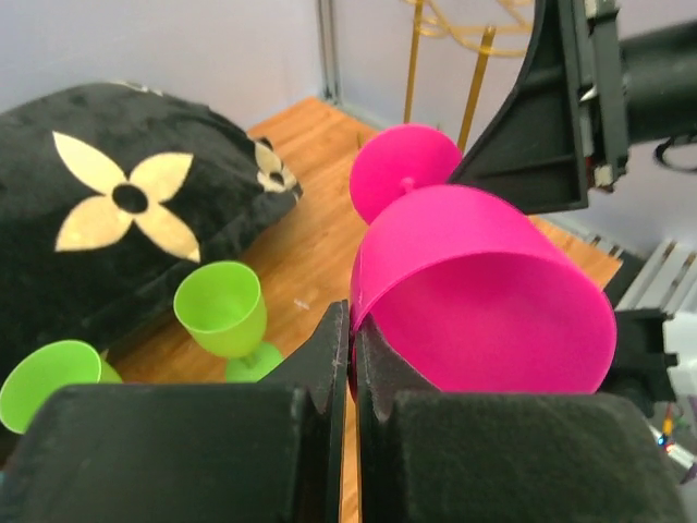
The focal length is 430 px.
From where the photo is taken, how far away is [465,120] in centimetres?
40.3

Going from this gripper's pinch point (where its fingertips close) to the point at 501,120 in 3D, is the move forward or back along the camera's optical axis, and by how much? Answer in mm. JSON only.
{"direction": "forward", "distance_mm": 57}

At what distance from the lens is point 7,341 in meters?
0.40

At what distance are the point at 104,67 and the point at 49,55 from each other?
70 millimetres

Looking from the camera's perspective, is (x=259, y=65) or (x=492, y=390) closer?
(x=492, y=390)

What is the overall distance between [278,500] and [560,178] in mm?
210

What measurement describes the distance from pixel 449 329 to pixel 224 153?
1.380 ft

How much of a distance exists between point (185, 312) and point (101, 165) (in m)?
0.18

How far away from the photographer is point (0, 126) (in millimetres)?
447

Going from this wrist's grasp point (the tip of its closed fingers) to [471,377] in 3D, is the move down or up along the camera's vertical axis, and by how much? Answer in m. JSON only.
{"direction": "down", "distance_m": 0.026}

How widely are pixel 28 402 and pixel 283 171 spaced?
404 millimetres

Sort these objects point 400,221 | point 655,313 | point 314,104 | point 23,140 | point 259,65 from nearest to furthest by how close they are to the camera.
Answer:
point 400,221 < point 655,313 < point 23,140 < point 259,65 < point 314,104

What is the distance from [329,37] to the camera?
0.89 m

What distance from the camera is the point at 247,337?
16.60 inches

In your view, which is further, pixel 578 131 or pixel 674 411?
pixel 674 411

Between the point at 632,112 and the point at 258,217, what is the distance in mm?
387

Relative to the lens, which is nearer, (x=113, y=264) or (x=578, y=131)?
(x=578, y=131)

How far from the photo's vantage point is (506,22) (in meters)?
0.63

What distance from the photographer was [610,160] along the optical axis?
0.21m

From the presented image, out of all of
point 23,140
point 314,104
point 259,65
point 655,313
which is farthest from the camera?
point 314,104

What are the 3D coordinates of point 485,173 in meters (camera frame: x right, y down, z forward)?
(0.066, -0.046, 0.215)

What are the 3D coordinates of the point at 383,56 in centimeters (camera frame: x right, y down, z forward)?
(5.7, -41.5, 83.9)

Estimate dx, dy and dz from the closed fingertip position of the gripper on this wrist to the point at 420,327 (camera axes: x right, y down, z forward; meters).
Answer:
(0.029, 0.008, 0.033)

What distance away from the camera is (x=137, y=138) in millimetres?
462

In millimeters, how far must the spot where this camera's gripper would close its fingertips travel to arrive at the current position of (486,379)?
60

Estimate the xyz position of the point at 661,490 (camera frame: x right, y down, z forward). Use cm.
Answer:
(2.2, 1.6, 3.0)

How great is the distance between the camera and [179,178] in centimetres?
46.2
